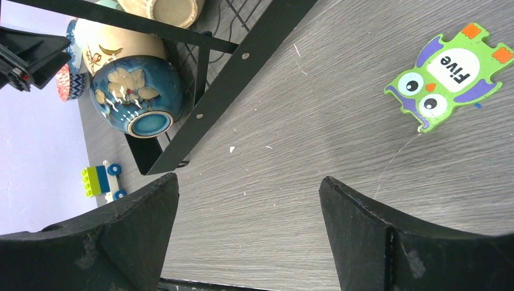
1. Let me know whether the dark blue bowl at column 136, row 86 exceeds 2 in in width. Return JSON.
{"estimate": true}
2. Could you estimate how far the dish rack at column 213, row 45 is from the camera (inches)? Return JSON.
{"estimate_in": 9.5}
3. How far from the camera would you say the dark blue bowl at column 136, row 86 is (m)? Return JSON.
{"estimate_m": 0.321}
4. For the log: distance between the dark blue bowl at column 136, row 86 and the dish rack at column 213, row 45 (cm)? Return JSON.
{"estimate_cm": 13.5}
